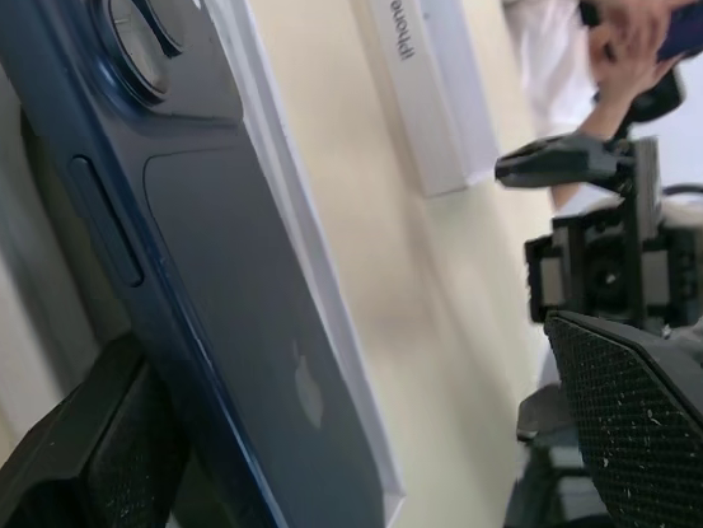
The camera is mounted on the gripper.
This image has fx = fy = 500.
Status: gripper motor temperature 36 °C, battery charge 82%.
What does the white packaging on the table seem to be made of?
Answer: Cardboard
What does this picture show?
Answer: A close, tilted view of a dark blue phone in a white box on a pale table, with black gripper jaws at the edges, other robot-like hardware and someone's hands in the background.
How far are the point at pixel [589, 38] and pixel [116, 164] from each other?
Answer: 1.103 m
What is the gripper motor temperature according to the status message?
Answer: 36 °C
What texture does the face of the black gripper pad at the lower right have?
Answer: A fine grid of small bumps
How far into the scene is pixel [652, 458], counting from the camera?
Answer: 0.068 m
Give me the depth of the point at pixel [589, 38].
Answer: 0.966 m
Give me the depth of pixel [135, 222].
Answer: 0.063 m
